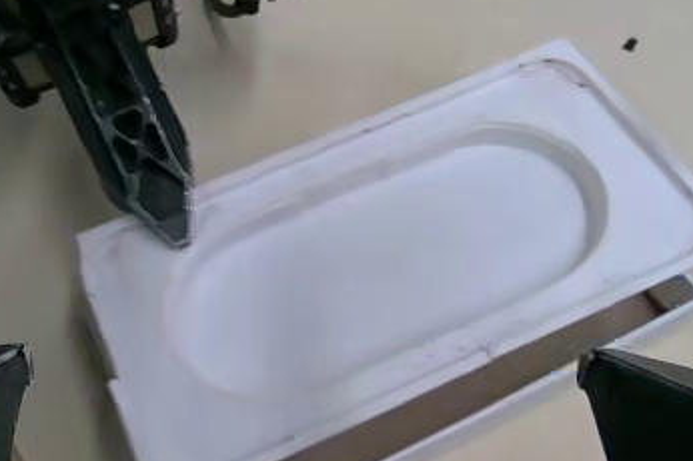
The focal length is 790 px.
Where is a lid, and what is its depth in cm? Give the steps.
Position in the image: (363, 267)
Edges: (117, 375), (665, 149)
Span in the image = sqrt((665 - 117)**2 + (375 - 149)**2) = 593 px
True span ~ 17.5 cm
Depth = focal length * true span / span in the image = 790 * 17.5 / 593 = 23.3 cm
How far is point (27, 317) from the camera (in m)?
0.267
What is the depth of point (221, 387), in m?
0.217
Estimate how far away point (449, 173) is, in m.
0.246
